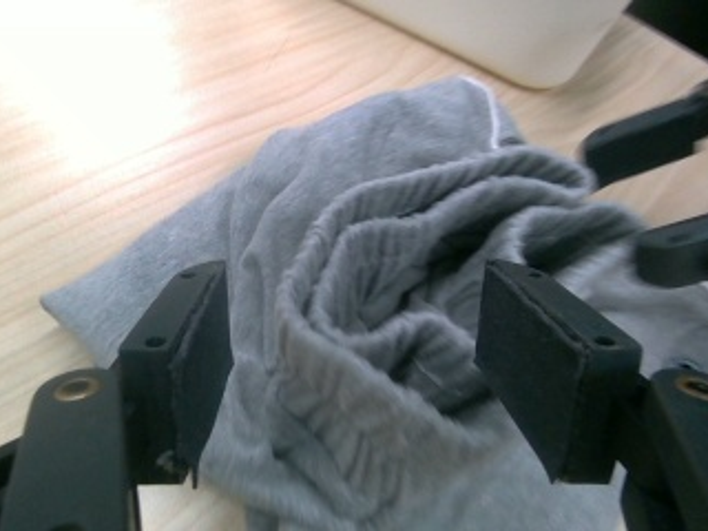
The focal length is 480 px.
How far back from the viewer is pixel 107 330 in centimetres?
15.9

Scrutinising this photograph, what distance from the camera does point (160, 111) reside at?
0.243 m

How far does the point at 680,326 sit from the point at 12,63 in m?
0.351

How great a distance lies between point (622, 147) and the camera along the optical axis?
18.7 cm

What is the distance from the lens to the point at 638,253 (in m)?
0.132

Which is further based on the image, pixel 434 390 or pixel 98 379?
pixel 434 390

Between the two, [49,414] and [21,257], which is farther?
[21,257]

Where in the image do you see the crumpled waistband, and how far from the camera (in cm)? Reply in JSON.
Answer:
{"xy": [390, 255], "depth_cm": 14.1}

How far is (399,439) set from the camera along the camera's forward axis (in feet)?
0.376

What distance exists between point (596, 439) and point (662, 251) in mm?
71

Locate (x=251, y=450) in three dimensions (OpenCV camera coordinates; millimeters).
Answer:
(-31, 55, 141)

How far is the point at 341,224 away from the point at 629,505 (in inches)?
3.53

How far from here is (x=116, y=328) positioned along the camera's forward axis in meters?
0.160

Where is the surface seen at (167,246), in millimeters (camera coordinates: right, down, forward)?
(-72, -7, 178)

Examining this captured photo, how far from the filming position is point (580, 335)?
0.244ft

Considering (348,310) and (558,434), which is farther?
(348,310)

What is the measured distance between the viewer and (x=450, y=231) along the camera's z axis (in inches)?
5.83

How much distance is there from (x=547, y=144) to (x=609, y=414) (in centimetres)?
26.1
